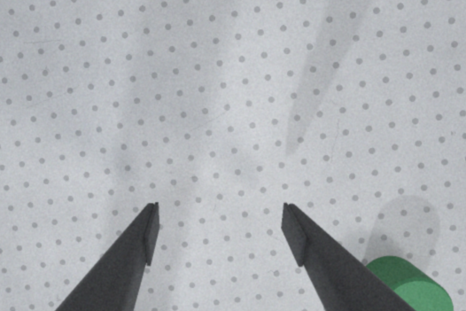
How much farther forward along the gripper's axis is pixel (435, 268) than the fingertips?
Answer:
approximately 0.9 centimeters
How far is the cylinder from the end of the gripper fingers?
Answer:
approximately 10.5 centimeters
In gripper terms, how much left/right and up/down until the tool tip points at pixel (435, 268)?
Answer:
right: 12.7 centimeters; down: 4.1 centimeters
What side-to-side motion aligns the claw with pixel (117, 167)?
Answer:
left: 6.0 centimeters
